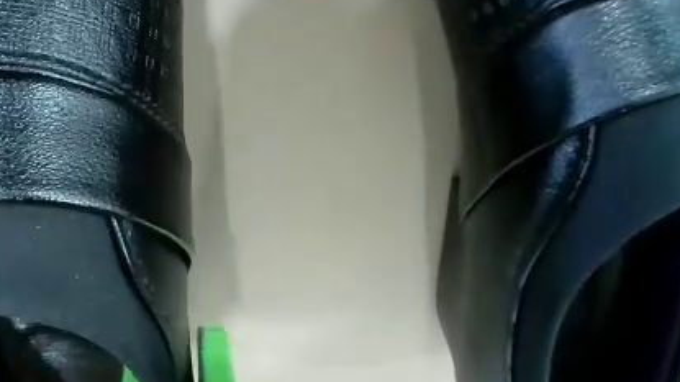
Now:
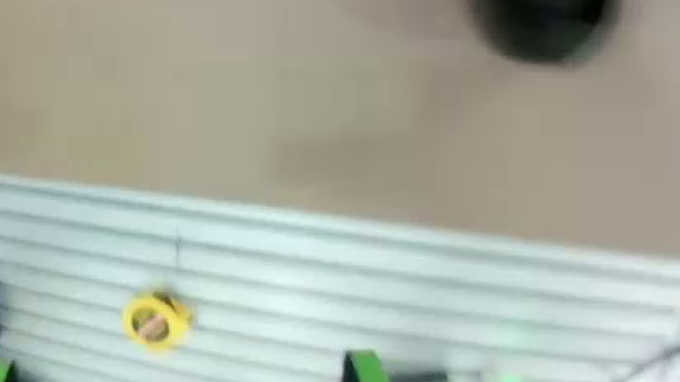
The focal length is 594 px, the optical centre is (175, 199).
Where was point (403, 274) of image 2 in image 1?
out of view
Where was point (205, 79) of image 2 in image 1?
out of view
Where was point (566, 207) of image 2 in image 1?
out of view
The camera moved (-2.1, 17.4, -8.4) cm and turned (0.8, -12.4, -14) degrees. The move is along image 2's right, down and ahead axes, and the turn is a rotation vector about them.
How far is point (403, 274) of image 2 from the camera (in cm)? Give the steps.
Same point in image 1: out of view, so can't triangulate
Depth by eye ≈ 47.2 cm
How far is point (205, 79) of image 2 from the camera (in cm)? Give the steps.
Same point in image 1: out of view, so can't triangulate
Depth by eye ≈ 32.6 cm
